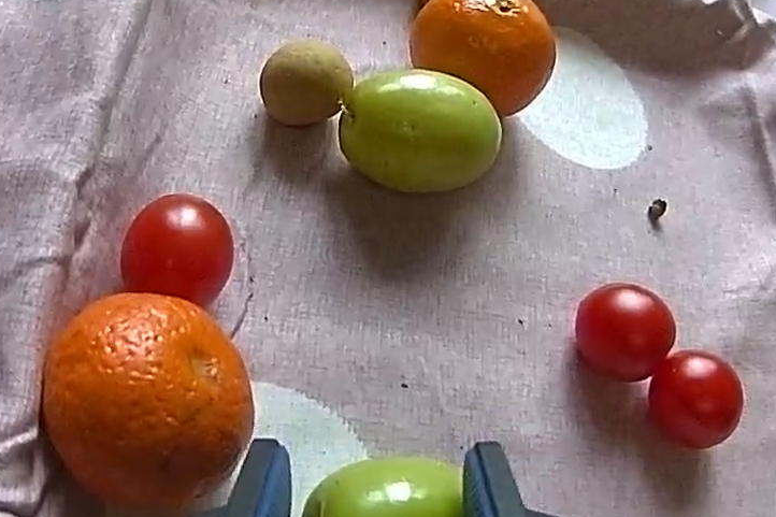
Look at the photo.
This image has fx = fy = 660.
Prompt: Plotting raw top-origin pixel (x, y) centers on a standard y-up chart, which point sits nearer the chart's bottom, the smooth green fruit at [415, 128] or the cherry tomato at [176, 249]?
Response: the smooth green fruit

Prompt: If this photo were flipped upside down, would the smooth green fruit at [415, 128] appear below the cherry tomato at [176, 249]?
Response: yes

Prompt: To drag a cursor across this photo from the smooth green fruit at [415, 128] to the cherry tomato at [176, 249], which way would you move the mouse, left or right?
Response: left

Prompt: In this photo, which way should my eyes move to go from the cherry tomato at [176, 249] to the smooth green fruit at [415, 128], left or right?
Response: right

